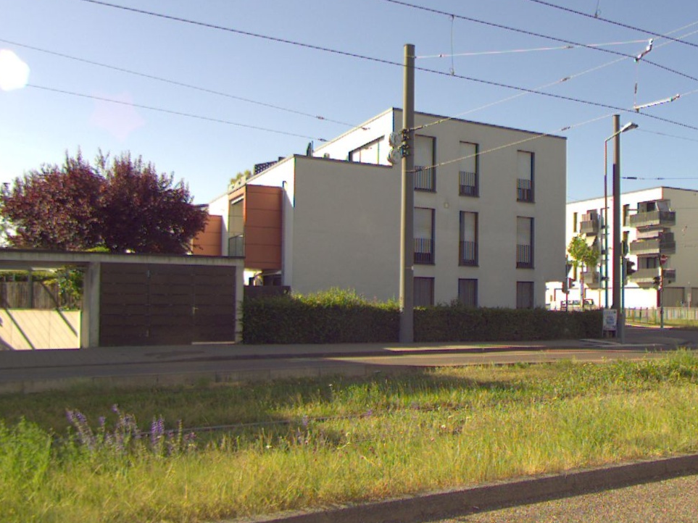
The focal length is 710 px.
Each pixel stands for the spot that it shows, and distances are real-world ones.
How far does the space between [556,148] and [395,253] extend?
33.2 feet

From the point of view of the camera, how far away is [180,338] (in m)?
21.8

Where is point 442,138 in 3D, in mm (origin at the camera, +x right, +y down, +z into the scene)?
(4012, -5032, 30314)

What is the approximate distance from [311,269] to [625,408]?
19.7m

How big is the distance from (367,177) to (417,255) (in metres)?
3.80

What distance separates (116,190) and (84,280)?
8097mm

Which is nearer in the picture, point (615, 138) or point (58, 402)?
point (58, 402)

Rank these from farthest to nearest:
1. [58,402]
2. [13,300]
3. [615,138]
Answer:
1. [615,138]
2. [13,300]
3. [58,402]

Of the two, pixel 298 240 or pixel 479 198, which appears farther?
pixel 479 198

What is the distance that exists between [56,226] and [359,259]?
1160 cm

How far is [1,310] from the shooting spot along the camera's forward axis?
96.4 feet

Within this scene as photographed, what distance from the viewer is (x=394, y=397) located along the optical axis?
10028mm

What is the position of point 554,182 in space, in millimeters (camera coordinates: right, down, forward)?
(9776, -3616, 33147)

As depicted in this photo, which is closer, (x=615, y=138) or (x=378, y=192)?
(x=378, y=192)

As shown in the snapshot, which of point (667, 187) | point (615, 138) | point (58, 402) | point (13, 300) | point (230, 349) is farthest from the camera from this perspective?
point (667, 187)

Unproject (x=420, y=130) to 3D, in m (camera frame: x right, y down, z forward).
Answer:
(3.03, -5.29, 30.12)

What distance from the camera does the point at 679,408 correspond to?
7.91 meters

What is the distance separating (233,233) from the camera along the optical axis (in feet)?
95.2

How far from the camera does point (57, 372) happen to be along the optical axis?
44.0ft

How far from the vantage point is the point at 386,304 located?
24.6m

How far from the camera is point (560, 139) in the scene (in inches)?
1316

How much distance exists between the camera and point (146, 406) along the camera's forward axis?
9.43m

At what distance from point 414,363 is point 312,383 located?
11.6 feet
